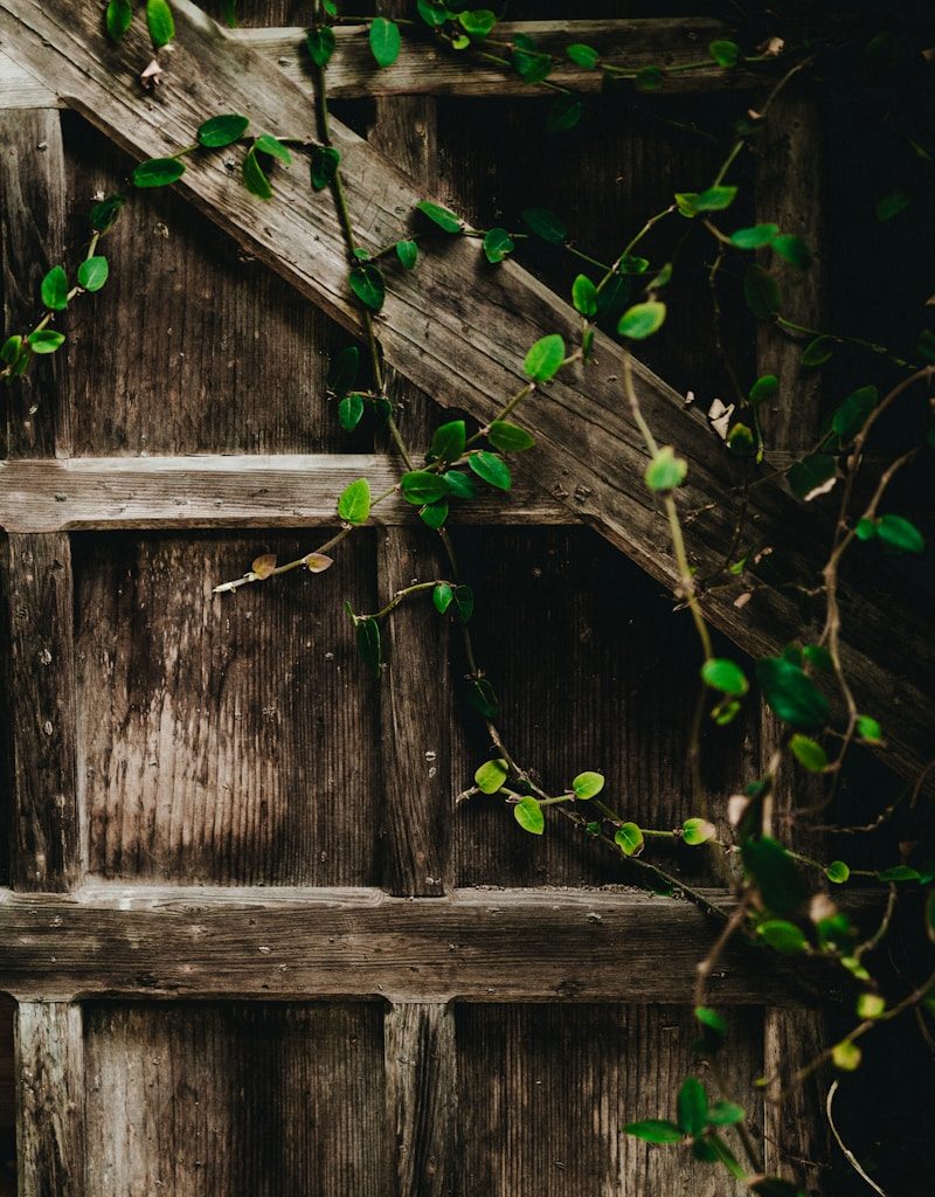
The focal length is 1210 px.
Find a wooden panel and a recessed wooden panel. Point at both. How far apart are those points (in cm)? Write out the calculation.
Wooden panel: pixel (226, 714), depth: about 116.4 cm
Recessed wooden panel: pixel (587, 706), depth: about 115.1 cm
Offset across the image: about 34.7 cm
Depth offset = 116.4 - 115.1 = 1.3 cm
Straight-line distance = sqrt(offset across the image^2 + depth offset^2) = sqrt(34.7^2 + 1.3^2) = 34.7 cm
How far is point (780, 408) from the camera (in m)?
1.098
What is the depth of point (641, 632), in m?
1.143
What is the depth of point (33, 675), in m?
1.143
